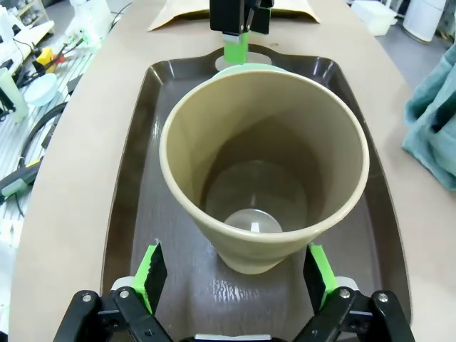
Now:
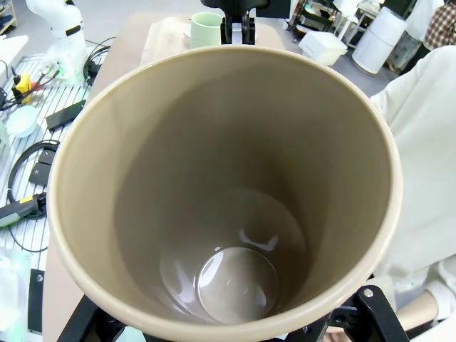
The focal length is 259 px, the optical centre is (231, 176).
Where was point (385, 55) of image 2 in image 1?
[435, 21]
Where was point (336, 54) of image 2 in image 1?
[386, 24]
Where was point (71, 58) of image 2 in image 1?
[94, 25]
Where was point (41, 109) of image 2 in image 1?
[64, 78]
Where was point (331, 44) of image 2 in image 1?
[380, 11]
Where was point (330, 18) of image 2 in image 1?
out of view
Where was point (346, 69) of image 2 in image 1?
[399, 38]
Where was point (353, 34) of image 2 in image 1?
[399, 3]
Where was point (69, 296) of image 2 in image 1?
[41, 265]
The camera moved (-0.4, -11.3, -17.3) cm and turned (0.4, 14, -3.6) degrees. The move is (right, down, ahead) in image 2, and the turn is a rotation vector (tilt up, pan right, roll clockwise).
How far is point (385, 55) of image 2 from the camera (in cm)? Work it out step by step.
In image 1: (435, 21)
Lens distortion: too large to triangulate
Depth ≈ 240.5 cm
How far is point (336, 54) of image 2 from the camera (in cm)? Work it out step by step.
In image 1: (386, 24)
Lens distortion: too large to triangulate
Depth ≈ 233.6 cm
